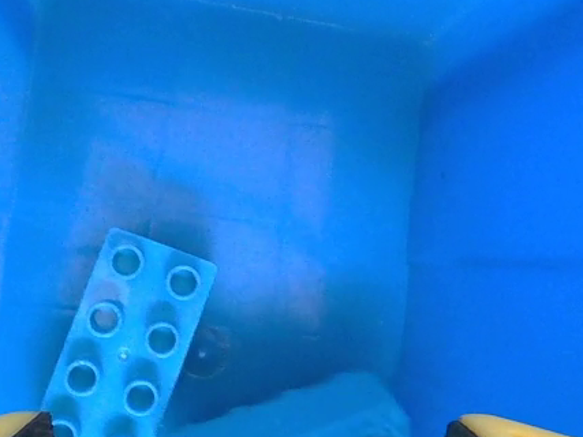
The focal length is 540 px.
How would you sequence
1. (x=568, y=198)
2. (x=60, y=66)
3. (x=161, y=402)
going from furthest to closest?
(x=60, y=66) → (x=161, y=402) → (x=568, y=198)

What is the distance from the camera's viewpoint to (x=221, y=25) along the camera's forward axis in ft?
0.56

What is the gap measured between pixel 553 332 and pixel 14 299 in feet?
0.46

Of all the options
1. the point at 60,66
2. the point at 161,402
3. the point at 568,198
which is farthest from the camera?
the point at 60,66

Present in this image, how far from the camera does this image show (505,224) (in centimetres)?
13.4

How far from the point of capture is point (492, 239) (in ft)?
0.45

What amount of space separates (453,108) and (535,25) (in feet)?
0.11

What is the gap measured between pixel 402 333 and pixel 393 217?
1.47 inches

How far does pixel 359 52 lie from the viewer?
180mm

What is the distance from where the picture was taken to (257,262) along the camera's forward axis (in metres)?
0.17

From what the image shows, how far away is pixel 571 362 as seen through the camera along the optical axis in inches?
4.25

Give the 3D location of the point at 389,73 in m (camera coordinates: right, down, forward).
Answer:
(0.032, -0.048, 0.181)

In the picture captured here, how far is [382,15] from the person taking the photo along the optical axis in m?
0.17

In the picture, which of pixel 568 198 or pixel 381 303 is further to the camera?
pixel 381 303

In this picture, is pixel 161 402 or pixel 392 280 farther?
pixel 392 280

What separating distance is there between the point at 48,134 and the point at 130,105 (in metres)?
0.03

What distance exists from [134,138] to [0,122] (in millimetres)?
38

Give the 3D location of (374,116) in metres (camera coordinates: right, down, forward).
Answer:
(0.027, -0.033, 0.180)

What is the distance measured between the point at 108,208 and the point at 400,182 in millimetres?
94

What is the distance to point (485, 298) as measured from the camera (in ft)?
0.45

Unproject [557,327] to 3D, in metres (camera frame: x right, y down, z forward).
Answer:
(0.054, 0.022, 0.113)

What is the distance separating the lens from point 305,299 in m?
0.17

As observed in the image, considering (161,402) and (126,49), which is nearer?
(161,402)
